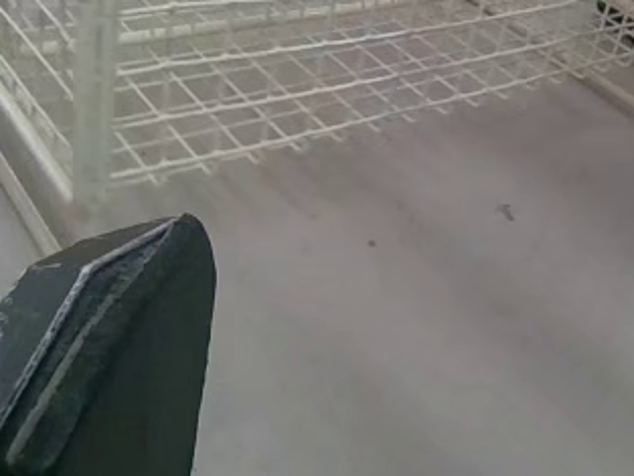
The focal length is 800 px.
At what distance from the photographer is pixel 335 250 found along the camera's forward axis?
220 mm

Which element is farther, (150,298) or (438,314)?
(438,314)

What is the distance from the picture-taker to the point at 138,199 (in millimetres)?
222

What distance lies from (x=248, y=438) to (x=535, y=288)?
0.309 feet

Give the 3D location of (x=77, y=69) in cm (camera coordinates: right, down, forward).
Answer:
(-5.3, -3.8, 18.2)

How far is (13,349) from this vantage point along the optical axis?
0.220 ft

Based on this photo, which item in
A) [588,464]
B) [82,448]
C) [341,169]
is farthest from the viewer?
[341,169]

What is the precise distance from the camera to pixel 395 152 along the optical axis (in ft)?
0.857

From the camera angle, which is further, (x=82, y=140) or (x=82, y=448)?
(x=82, y=140)

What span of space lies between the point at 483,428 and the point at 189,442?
110 millimetres

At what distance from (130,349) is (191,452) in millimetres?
21

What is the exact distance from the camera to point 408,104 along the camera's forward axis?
0.286 m

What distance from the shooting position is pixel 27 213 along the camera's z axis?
21.6 centimetres

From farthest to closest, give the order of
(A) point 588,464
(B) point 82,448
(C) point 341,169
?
(C) point 341,169
(A) point 588,464
(B) point 82,448

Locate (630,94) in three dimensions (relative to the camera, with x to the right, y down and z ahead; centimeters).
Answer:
(13.3, -6.1, 32.4)

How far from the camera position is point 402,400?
18.6cm

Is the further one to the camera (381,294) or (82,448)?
(381,294)

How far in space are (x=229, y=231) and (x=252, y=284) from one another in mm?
19

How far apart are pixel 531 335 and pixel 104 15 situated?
5.10 inches

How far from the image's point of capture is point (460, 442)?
17.9cm

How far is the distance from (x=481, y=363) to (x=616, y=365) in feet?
0.123

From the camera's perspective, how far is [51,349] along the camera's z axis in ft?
0.220

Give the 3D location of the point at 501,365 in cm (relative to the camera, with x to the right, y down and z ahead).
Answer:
(4.6, 3.1, 19.8)
